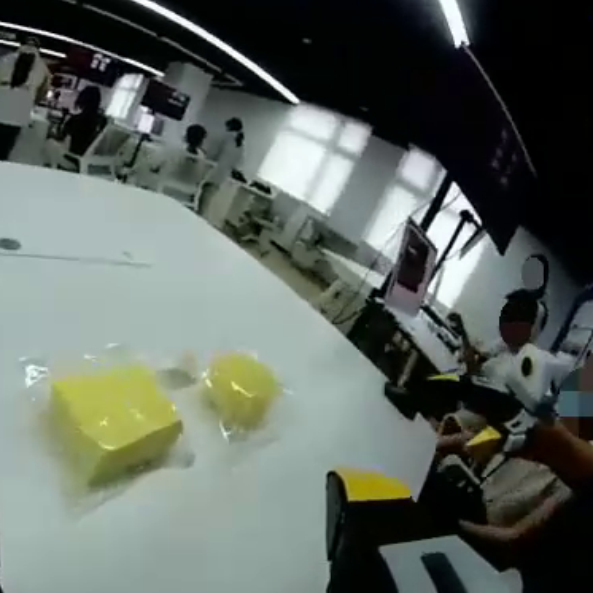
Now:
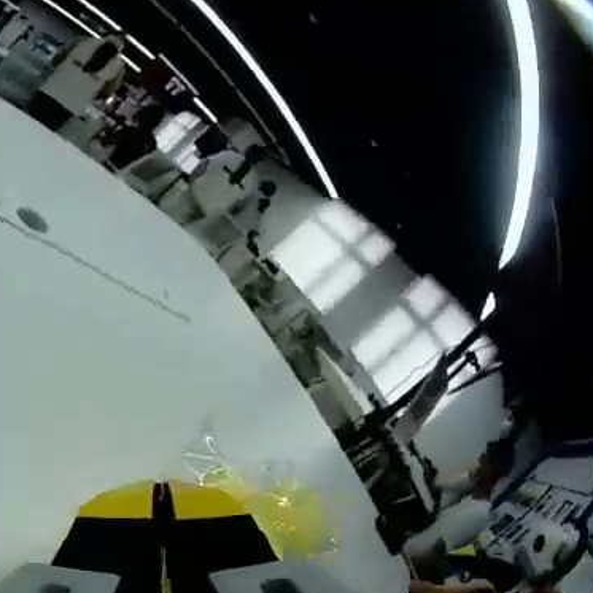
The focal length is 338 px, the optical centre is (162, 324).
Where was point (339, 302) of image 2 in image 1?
[339, 199]
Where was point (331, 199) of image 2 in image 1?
[295, 105]
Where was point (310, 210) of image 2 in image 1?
[281, 121]
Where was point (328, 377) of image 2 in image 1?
[340, 274]
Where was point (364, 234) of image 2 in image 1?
[339, 127]
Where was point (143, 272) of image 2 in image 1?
[107, 245]
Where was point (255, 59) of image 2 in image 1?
[166, 6]
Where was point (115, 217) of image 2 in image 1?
[76, 211]
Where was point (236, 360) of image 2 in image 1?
[205, 283]
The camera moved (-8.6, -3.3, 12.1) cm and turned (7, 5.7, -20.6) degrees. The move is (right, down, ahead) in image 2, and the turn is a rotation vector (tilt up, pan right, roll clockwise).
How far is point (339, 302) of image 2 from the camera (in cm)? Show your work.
Same point in image 1: (339, 199)
Lens distortion: too large to triangulate
Depth by eye ≈ 449.8 cm
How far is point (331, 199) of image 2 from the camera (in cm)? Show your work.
Same point in image 1: (295, 105)
Lens distortion: too large to triangulate
Depth by eye ≈ 502.8 cm
